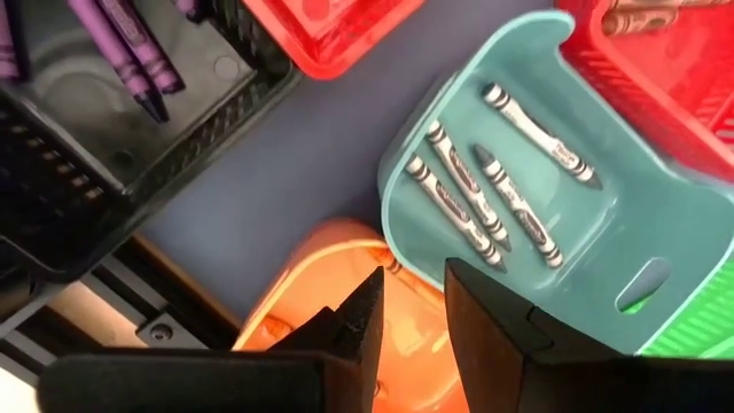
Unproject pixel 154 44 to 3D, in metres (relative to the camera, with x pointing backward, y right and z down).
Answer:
(-0.150, -0.088, -0.068)

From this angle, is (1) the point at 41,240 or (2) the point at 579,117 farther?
(2) the point at 579,117

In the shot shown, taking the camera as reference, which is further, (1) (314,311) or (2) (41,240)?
(1) (314,311)

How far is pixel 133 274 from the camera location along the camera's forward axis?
0.164m

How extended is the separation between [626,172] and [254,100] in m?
0.189

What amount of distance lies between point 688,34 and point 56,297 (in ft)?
1.137

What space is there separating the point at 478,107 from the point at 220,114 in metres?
0.121

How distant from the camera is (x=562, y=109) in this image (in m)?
0.179

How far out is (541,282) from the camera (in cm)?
22.1

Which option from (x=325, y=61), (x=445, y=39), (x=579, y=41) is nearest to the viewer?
(x=325, y=61)

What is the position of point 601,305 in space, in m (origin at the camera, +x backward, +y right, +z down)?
(-0.197, 0.124, 0.051)

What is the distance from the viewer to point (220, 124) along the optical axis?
0.139m

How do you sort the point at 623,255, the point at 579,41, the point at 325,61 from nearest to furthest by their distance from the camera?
the point at 325,61 < the point at 579,41 < the point at 623,255

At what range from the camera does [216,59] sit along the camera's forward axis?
0.520 ft

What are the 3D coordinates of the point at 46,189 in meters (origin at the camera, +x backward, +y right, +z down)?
(-0.143, -0.126, -0.008)

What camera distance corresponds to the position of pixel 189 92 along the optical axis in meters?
0.160

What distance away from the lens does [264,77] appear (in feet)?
0.506

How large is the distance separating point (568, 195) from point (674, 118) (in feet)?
0.224

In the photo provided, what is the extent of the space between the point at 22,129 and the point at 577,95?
9.22 inches

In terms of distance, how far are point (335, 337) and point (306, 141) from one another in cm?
13.0

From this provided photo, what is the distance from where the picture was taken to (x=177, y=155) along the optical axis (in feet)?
0.497

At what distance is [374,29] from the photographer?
116mm
